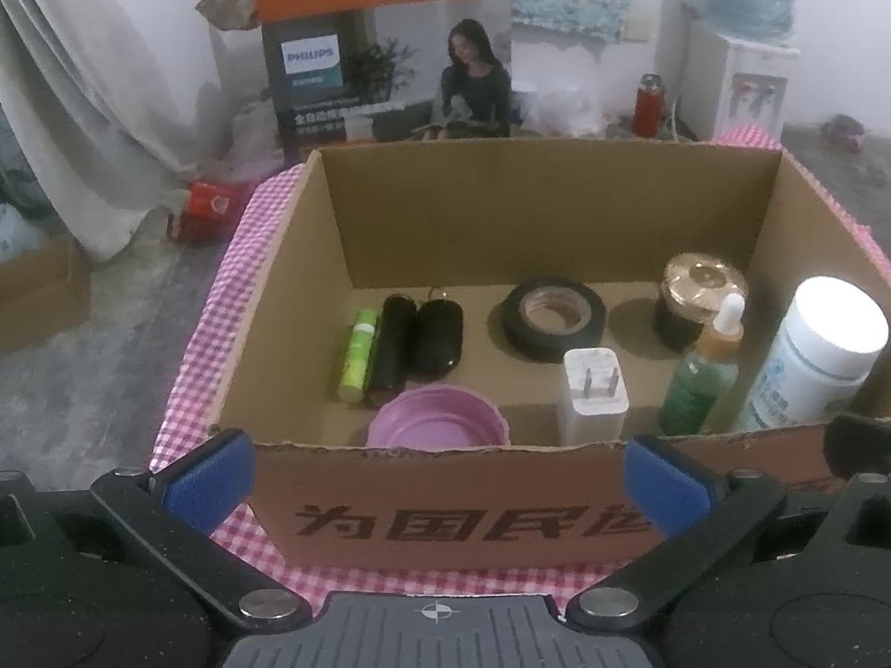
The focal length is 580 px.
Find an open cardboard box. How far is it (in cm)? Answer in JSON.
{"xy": [300, 258], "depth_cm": 29.4}
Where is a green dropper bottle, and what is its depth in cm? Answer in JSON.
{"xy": [702, 377], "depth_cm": 25.9}
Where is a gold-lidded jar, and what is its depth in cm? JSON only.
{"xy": [702, 289], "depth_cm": 32.4}
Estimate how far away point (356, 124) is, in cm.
101.1
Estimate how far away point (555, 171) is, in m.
0.343
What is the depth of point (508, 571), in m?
0.248
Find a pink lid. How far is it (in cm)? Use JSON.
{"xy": [438, 419], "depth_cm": 30.5}
